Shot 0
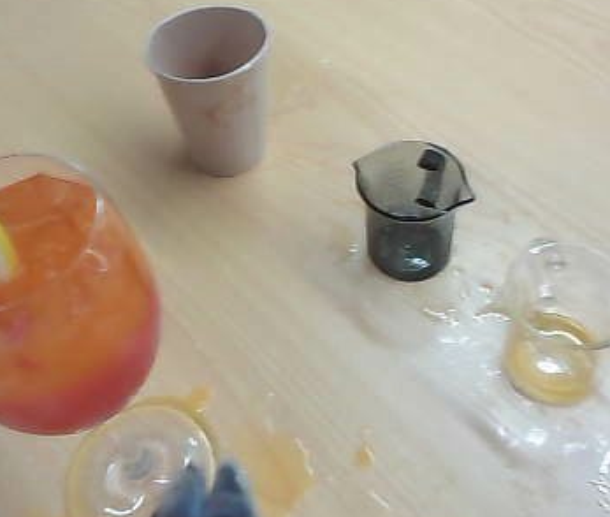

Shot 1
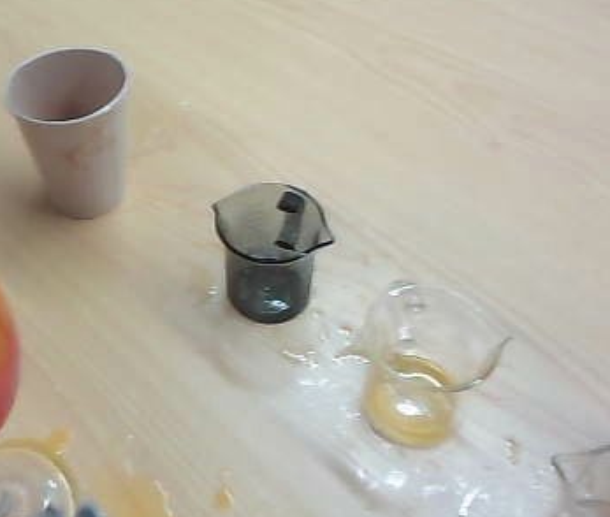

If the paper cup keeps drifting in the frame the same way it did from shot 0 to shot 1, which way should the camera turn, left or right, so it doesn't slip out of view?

left

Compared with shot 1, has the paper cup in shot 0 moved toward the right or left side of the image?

right

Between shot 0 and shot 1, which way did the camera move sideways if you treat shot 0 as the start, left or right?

right

